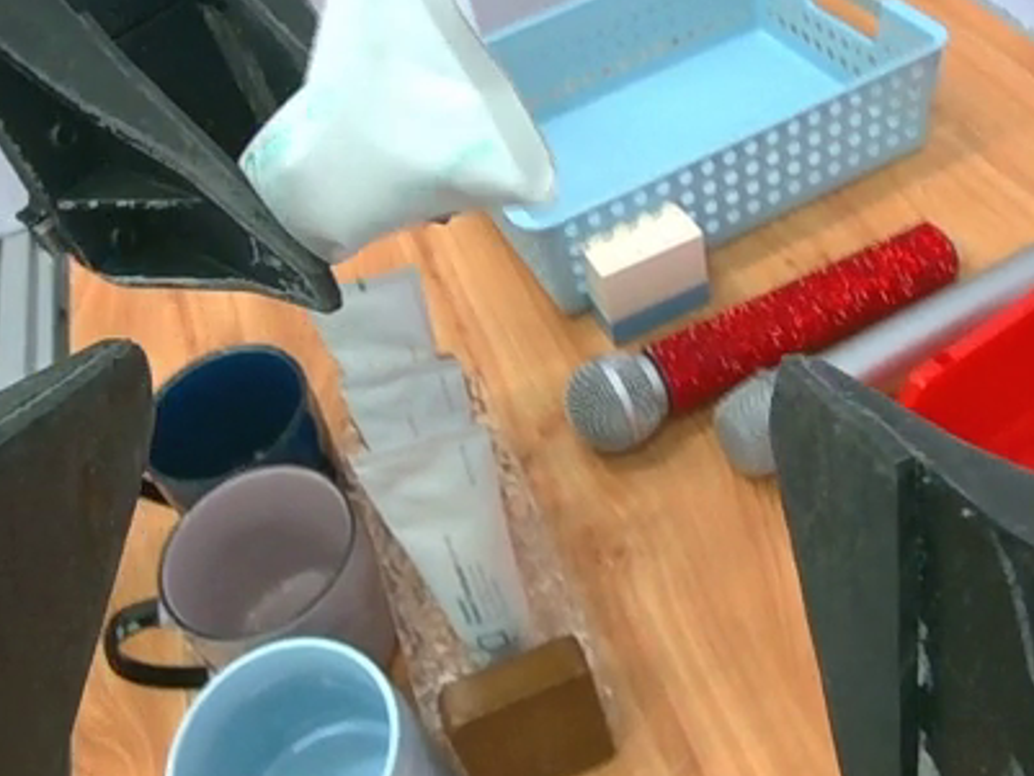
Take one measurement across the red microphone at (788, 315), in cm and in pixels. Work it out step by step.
True span ≈ 23.0 cm
Edges: (573, 423), (945, 237)
Span in pixels = √((945 − 573)² + (423 − 237)²) = 416 px
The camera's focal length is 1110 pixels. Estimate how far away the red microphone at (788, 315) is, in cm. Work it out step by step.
Depth = focal length × true span ÷ span in pixels = 1110 × 23.0 ÷ 416 = 61.4 cm
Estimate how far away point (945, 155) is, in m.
0.716
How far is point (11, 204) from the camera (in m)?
0.853
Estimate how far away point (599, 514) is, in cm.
56.7
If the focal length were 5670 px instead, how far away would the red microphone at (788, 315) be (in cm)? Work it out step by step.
Depth = focal length × true span ÷ span in pixels = 5670 × 23.0 ÷ 416 = 313.5 cm
